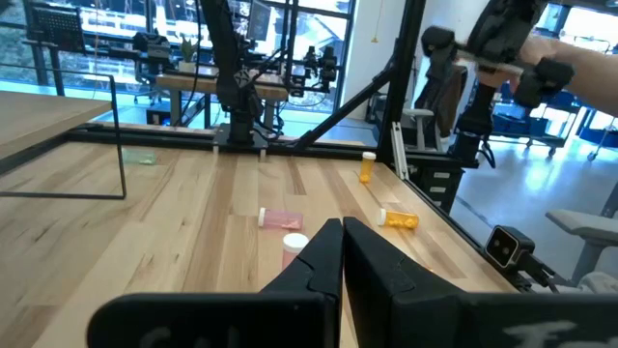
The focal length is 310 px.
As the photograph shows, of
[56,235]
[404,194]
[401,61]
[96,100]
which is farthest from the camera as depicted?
[401,61]

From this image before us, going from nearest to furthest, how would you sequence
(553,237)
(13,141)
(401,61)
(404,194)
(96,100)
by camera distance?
1. (13,141)
2. (96,100)
3. (404,194)
4. (401,61)
5. (553,237)

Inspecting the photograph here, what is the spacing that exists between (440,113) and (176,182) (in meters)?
2.339

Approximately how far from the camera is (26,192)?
0.455 metres

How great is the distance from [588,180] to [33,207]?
5.190 metres

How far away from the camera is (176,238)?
403 mm

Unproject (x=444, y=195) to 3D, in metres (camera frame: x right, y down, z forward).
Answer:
(0.376, 0.053, 0.885)

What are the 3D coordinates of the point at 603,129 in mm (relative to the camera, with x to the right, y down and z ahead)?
(4084, -672, 4341)

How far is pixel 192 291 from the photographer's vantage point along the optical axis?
12.61 inches

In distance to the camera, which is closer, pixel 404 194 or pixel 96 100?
pixel 96 100

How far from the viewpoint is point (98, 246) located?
14.34 inches

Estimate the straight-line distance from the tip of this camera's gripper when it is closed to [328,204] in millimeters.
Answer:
445

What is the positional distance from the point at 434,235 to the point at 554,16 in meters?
5.347

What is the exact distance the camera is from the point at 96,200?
18.16 inches

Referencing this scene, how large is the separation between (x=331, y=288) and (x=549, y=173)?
499.2 cm

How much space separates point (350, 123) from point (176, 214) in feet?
14.842

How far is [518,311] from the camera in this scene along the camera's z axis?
0.115 feet

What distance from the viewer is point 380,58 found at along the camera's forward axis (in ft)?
15.537

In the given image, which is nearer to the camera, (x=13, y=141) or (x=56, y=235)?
(x=13, y=141)

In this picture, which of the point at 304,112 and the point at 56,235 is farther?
the point at 304,112

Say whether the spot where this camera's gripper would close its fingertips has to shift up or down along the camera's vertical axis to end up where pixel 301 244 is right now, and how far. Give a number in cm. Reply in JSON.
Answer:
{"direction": "down", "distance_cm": 4.9}

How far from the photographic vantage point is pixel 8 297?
28.5 cm

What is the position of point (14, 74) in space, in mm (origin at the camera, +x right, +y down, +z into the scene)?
(-3452, -1180, 3586)

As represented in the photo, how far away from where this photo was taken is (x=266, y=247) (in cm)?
40.8

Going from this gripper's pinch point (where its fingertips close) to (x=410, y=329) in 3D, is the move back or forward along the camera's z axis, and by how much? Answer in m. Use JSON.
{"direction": "back", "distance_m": 0.061}

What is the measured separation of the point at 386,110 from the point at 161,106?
2.682 metres

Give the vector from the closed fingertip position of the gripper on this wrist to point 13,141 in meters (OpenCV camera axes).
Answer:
(-0.250, -0.047, 0.139)
